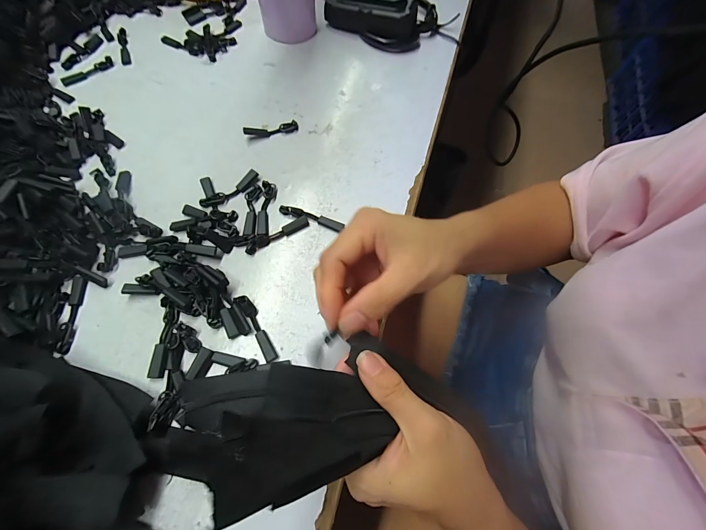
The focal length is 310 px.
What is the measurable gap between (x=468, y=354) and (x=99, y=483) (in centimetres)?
33.1

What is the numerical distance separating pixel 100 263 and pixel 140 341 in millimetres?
76

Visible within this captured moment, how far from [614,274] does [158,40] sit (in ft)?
1.687

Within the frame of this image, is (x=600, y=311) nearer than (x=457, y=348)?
Yes

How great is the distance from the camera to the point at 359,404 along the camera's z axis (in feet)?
0.547

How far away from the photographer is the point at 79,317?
0.236 metres

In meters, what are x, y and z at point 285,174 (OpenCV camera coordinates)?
(-0.064, -0.087, 0.296)

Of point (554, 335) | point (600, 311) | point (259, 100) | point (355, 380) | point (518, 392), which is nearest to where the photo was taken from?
point (355, 380)

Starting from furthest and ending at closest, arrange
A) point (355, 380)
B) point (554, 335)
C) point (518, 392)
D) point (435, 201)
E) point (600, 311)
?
1. point (435, 201)
2. point (518, 392)
3. point (554, 335)
4. point (600, 311)
5. point (355, 380)

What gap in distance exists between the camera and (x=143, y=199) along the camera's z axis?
0.278 m

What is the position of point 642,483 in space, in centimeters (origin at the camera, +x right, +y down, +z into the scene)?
(15.0, 11.3, 15.9)

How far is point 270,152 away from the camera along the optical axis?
1.002 feet

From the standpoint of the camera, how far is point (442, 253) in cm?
19.5

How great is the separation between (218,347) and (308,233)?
116 mm

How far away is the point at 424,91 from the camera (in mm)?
350

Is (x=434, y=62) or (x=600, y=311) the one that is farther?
(x=434, y=62)

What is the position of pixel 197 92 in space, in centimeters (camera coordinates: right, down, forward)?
(-17.0, -18.8, 33.6)

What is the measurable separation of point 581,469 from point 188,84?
0.478m

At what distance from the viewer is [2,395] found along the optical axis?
0.179m

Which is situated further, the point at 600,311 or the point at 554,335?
the point at 554,335

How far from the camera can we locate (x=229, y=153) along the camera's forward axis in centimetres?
30.5

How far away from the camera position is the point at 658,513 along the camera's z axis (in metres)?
0.149

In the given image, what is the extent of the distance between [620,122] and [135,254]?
1.772 metres
